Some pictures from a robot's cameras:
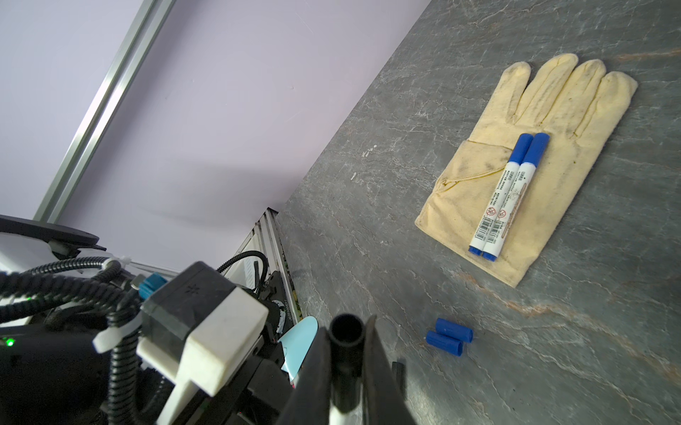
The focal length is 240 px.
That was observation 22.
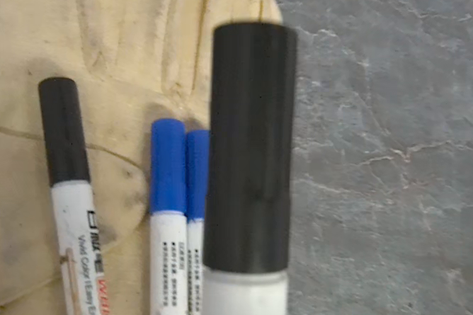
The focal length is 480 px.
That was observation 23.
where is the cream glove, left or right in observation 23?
left
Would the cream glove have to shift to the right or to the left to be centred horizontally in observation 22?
left
